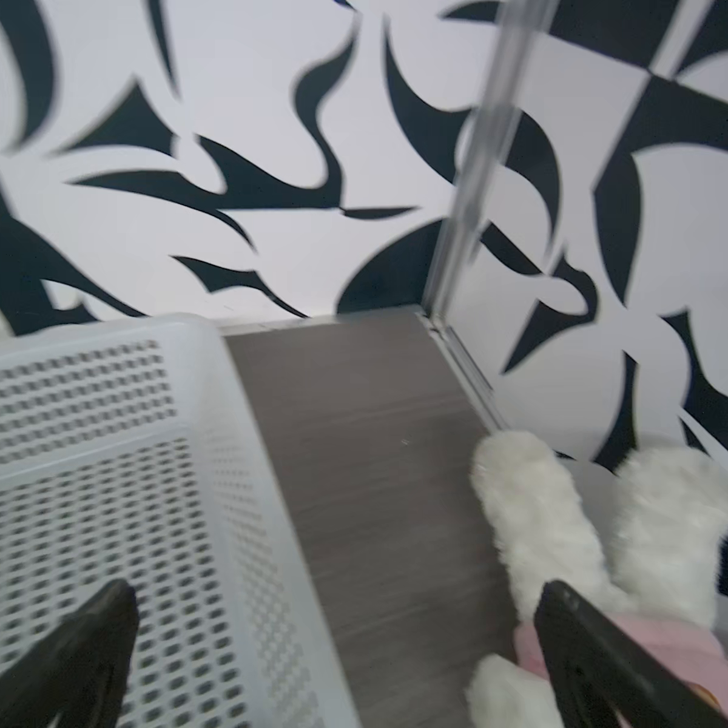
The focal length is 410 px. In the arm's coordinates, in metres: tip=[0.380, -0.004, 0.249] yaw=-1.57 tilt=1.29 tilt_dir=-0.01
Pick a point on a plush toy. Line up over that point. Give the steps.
Plush toy: pixel (679, 494)
Spot straight below the gripper: (336, 717)
Offset right in the image ≈ 0.238 m
Offset up in the image ≈ 0.121 m
Image right, in the arm's axes = (cos(yaw), sin(yaw)) = (cos(-1.57), sin(-1.57)) = (0.001, -1.000)
Image up, in the arm's axes = (-sin(yaw), cos(yaw)) = (1.000, 0.001)
Move = offset right * image right + offset up * image up = 0.238 * (0.001, -1.000) + 0.121 * (1.000, 0.001) = (0.121, -0.238) m
Target = tip + move = (0.380, -0.004) + (0.121, -0.238) = (0.501, -0.242) m
Distance to move = sqrt(0.121^2 + (-0.238)^2) = 0.267 m
Already lined up (within 0.02 m)? 0.267 >= 0.02, so no
